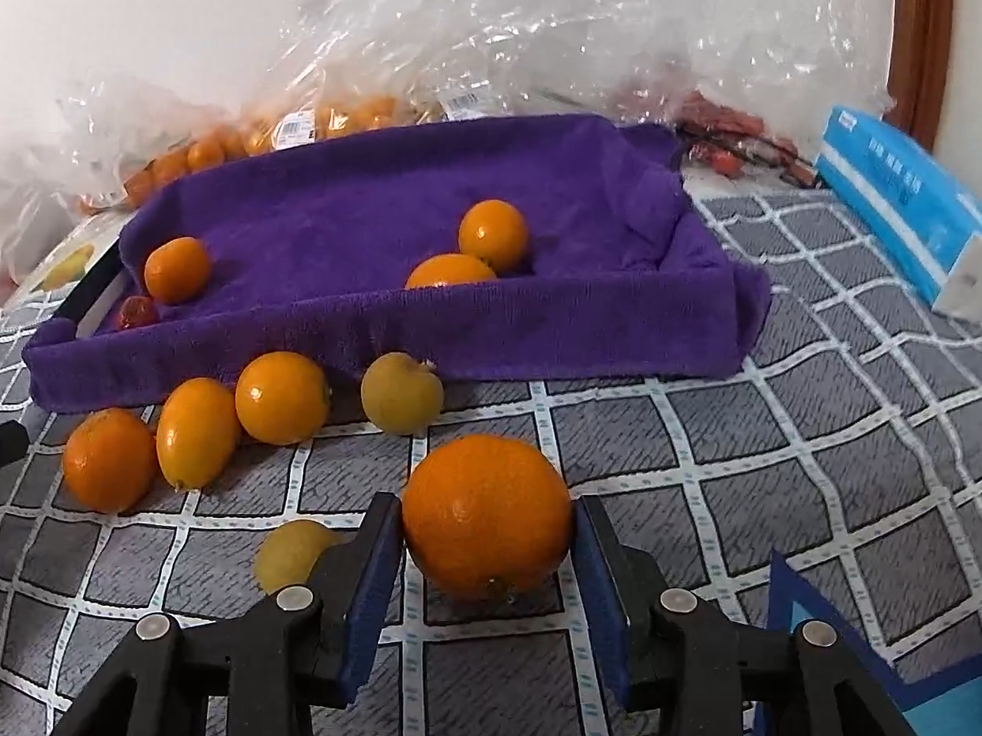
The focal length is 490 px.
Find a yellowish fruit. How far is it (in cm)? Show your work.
Location: (400, 392)
Endpoints: (364, 377), (438, 413)
Span in pixels = sqrt((438 - 364)^2 + (413 - 377)^2) = 82 px
Real span: about 2.7 cm
Distance from the camera = focal length * real span / span in pixels = 490 * 2.7 / 82 = 16.1 cm
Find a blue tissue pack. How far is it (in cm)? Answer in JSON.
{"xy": [871, 164], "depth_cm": 20.7}
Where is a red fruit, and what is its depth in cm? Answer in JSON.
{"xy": [137, 311], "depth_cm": 19.6}
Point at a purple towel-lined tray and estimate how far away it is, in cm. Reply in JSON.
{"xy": [313, 236], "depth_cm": 26.1}
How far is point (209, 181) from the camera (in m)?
0.296
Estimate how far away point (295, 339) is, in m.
0.161
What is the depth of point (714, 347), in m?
0.160
